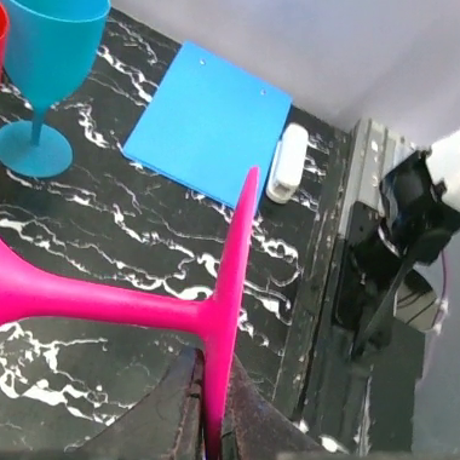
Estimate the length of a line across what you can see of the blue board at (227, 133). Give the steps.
True size ~ 15.8 cm
Edges: (154, 97), (272, 156)
Size in the image = sqrt((272 - 154)**2 + (156 - 97)**2) = 132 px
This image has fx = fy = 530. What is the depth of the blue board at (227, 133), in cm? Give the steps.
Depth = focal length * true size / size in the image = 530 * 15.8 / 132 = 63.4 cm
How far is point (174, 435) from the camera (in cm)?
8.6
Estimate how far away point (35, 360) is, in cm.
40.9
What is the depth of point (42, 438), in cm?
38.2
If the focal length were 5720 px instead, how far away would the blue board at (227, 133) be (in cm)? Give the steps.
Depth = focal length * true size / size in the image = 5720 * 15.8 / 132 = 684.7 cm
